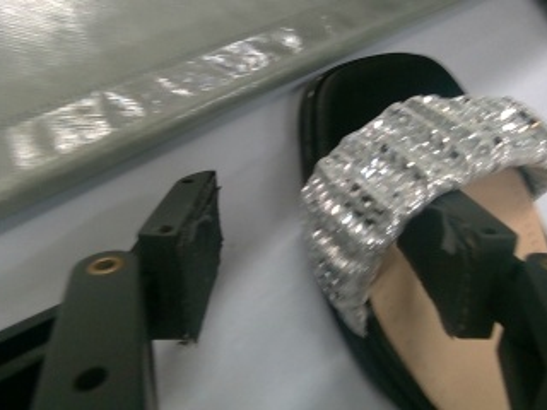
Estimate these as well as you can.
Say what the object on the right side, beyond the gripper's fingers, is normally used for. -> Wearing on the foot.
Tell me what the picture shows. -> A black gripper is positioned around the glittery silver strap of a sandal on a pale surface, next to a shiny greyish item.
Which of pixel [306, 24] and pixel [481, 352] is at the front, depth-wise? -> pixel [481, 352]
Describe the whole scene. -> A black sandal with a sparkly silver strap and a tan insole sits on a pale surface, with one of the gripper's black fingers over the insole. The other black finger is at the lower left, outside the shoe. A greyish, shiny item with a raised edge fills the upper left.
